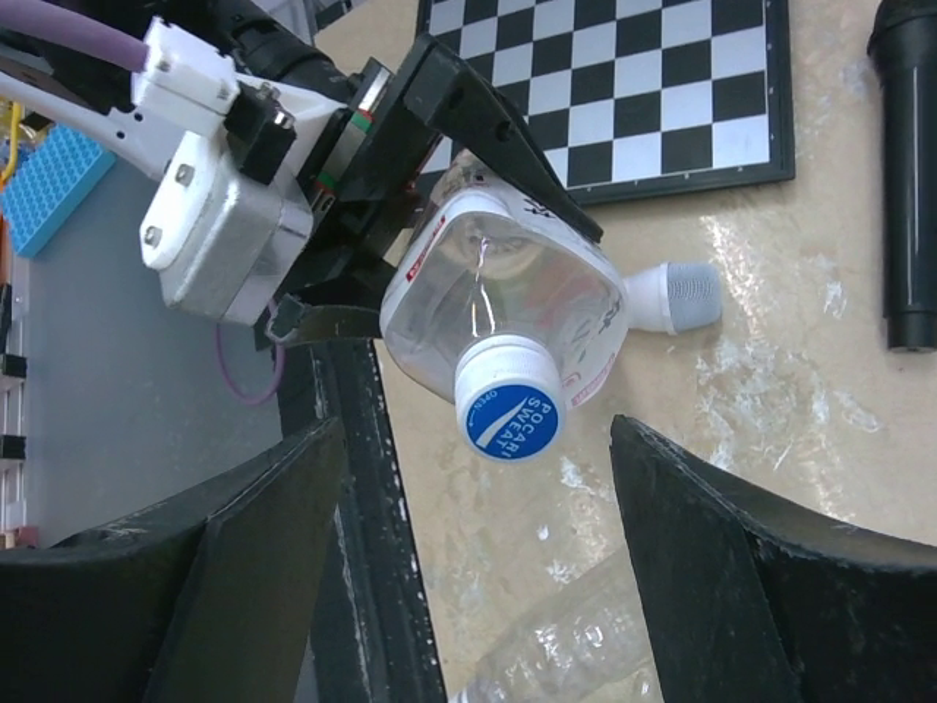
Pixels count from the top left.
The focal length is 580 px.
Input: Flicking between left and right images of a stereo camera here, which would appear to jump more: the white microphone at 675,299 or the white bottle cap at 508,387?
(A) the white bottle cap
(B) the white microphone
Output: (A) the white bottle cap
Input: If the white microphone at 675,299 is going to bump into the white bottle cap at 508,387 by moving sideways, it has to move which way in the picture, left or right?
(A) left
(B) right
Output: (A) left
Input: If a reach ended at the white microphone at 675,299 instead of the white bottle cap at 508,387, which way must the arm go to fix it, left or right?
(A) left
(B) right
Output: (A) left
